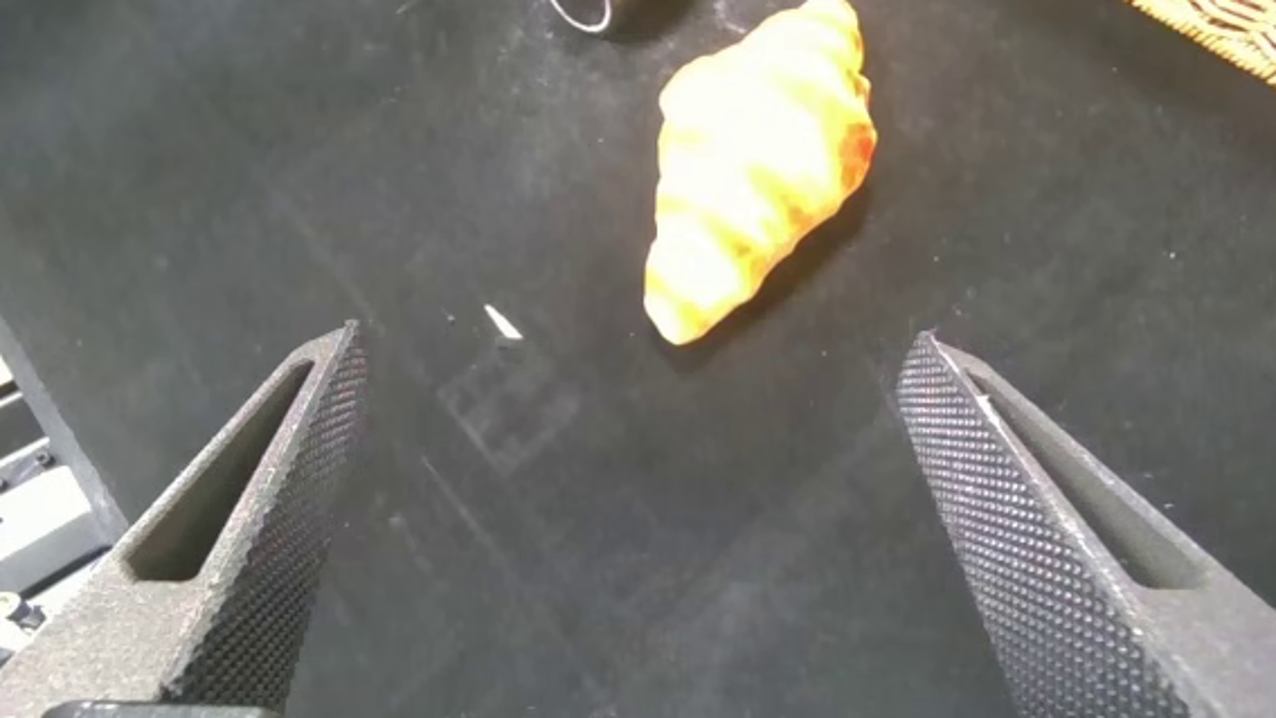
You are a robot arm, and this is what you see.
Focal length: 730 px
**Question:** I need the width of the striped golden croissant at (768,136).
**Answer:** 0.081 meters

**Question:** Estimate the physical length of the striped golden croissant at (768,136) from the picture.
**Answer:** 0.120 meters

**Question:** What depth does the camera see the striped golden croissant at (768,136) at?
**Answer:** 0.264 meters

